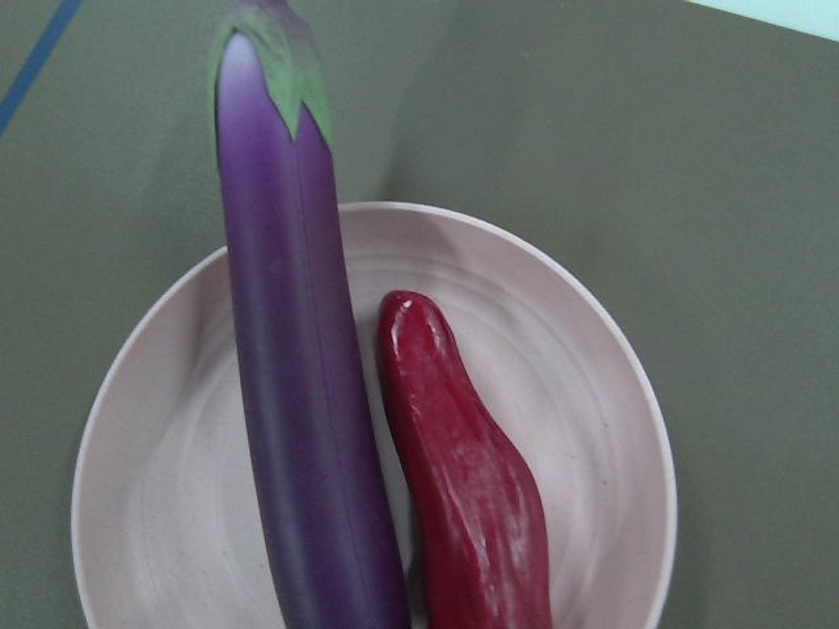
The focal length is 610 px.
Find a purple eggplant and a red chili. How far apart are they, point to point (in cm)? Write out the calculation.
Purple eggplant: pixel (328, 524), depth ≈ 18.2 cm
Red chili: pixel (469, 478), depth ≈ 18.7 cm
Difference in the image plane ≈ 4.5 cm
Depth difference = 18.7 - 18.2 = 0.5 cm
Distance = √(difference in the image plane² + depth difference²) = √(4.5² + 0.5²) = 4.5 cm
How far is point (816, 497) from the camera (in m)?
0.208
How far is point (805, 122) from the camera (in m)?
0.235
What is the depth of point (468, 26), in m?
0.263
